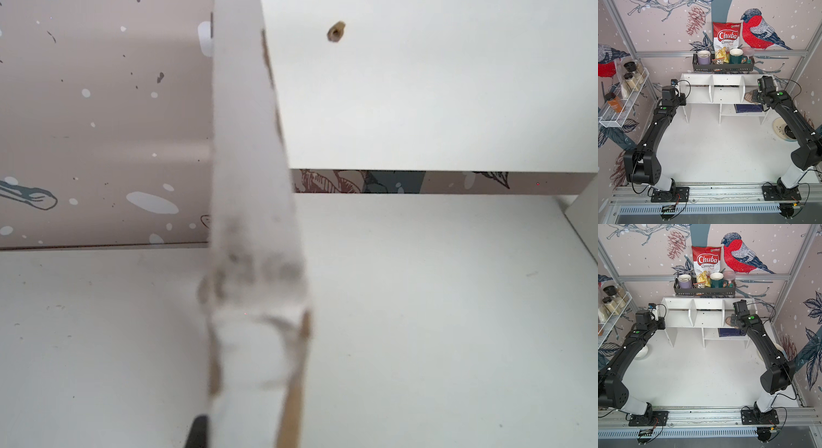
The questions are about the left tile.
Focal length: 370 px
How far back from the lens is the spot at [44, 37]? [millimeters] 292
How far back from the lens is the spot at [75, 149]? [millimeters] 369
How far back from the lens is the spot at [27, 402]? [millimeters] 322
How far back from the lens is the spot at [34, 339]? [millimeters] 359
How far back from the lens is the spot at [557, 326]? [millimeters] 178
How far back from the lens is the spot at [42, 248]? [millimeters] 448
